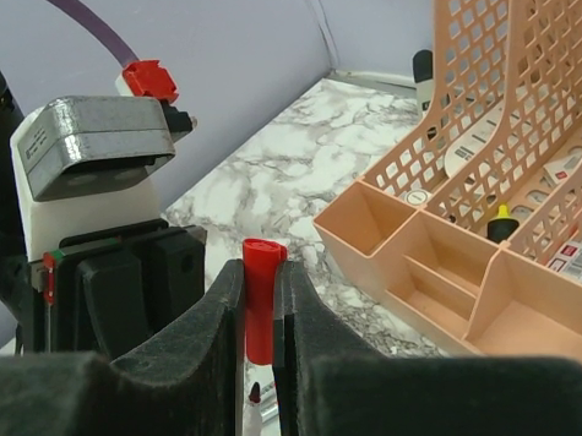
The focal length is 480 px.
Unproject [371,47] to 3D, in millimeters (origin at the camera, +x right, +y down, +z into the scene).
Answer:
(127, -268, 751)

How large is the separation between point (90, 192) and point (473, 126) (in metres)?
0.452

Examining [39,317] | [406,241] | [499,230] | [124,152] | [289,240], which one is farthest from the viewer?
[289,240]

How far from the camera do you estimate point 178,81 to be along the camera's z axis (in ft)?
2.408

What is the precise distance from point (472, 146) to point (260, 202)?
28.5 centimetres

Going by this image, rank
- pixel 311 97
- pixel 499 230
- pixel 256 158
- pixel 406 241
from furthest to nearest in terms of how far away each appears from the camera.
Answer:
1. pixel 311 97
2. pixel 256 158
3. pixel 499 230
4. pixel 406 241

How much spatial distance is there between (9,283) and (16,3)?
51.1cm

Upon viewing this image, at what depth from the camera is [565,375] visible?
3.5 cm

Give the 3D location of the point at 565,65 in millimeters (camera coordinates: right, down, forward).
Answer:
(258, -143, 448)

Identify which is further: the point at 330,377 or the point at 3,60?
the point at 3,60

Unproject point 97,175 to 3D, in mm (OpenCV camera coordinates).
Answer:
(-68, -15, 169)

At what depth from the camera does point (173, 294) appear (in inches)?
7.81

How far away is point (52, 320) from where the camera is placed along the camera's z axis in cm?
18.1

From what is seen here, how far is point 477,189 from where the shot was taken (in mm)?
466

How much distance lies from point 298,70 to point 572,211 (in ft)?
1.843

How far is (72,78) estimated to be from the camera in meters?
0.652

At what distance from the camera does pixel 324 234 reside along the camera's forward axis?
44.6 centimetres

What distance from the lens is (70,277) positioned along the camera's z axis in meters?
0.177

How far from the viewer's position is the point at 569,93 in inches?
18.41

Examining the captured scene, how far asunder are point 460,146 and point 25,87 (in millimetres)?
552

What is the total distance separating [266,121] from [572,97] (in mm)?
492

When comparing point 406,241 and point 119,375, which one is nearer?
point 119,375

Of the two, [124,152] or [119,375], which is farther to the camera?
[124,152]
